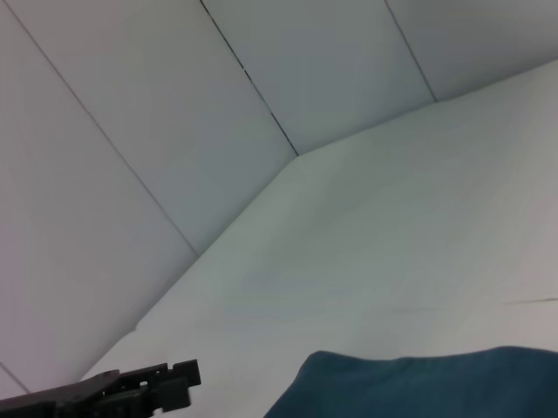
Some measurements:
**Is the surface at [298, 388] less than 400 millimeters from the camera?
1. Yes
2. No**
2

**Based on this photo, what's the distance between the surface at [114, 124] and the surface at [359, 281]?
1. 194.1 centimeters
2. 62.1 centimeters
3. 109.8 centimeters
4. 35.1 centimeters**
2

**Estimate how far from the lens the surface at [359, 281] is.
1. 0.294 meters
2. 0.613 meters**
2

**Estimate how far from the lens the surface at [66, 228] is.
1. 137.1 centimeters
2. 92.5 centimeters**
2

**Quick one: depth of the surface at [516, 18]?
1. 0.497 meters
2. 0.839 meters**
2

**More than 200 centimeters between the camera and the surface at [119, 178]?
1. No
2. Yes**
1

